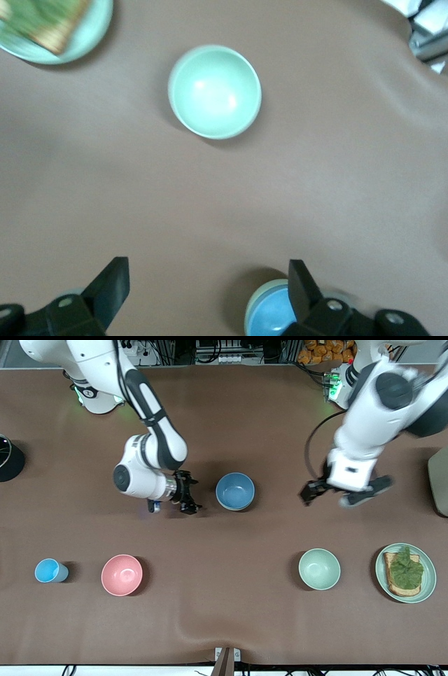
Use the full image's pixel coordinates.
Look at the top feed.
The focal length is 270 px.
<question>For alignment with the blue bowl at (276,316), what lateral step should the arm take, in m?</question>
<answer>0.100 m right</answer>
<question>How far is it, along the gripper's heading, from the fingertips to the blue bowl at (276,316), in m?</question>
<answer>0.298 m</answer>
